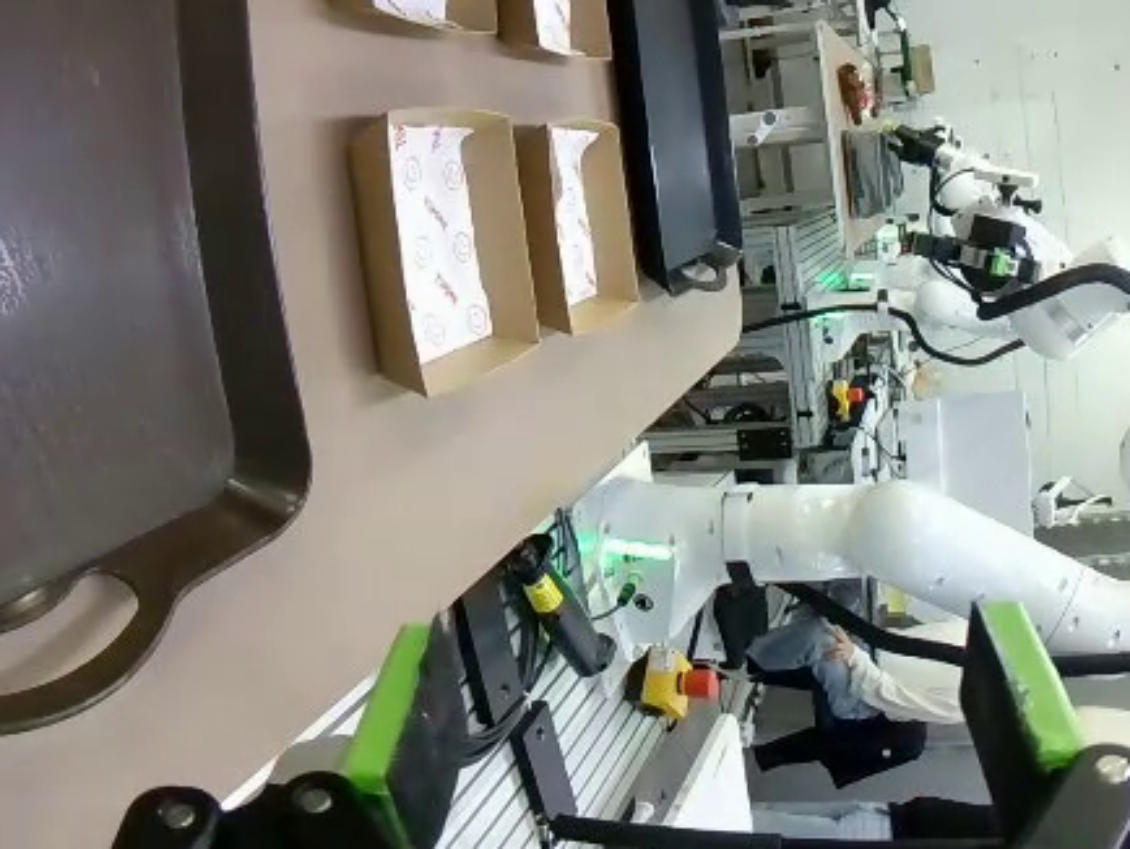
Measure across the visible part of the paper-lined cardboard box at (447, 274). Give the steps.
Physical size ≈ 15.4 cm
Edges: (428, 110), (461, 386)
Apparent size = √((461 - 428)² + (386 - 110)²) = 278 px
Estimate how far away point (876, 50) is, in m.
3.75
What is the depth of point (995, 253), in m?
1.06
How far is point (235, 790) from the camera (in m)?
0.33
